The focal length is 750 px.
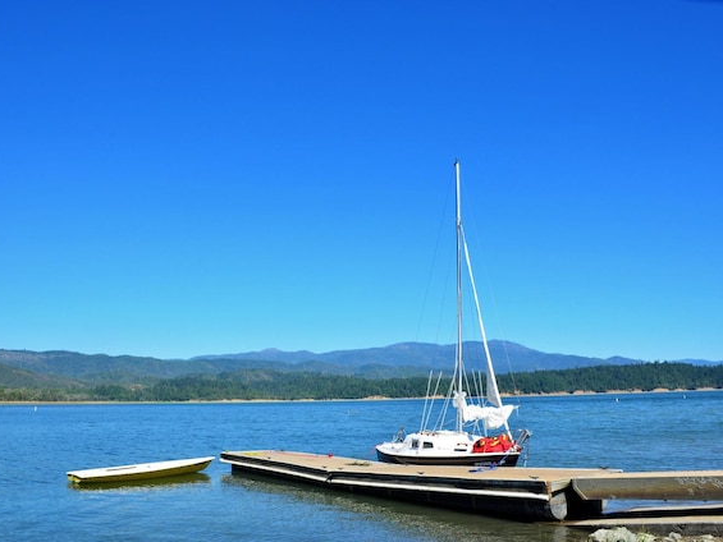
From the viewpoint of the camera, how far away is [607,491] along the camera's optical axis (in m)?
26.9

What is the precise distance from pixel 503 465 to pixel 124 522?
1892 centimetres

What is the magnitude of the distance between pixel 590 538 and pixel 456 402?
1937 centimetres

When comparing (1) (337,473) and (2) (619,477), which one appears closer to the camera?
(2) (619,477)

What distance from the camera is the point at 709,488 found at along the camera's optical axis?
984 inches

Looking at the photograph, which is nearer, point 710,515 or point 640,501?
point 710,515

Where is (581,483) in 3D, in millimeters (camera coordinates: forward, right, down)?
(27494, 8126, 7880)

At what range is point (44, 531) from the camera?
3069 cm

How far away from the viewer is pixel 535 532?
26.6 meters

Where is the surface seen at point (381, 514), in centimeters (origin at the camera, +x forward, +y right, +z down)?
(3162, 87, 1032)

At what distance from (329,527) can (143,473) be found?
1879 cm

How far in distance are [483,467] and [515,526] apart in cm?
738

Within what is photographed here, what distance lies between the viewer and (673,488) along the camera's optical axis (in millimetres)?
25696

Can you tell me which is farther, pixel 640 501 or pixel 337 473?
pixel 337 473

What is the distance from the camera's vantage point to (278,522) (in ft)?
102

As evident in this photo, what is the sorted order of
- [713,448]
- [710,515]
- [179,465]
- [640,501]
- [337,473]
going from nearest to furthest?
[710,515]
[640,501]
[337,473]
[179,465]
[713,448]

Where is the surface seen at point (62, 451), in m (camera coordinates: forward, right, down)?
(68.74, -27.28, 16.54)

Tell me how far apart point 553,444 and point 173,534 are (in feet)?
144

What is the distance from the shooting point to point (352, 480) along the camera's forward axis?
121ft

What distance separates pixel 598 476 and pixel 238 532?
1393 cm

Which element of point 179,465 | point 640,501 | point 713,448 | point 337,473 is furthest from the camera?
point 713,448

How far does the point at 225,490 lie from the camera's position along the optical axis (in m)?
40.8

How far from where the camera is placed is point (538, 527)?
27.4 meters
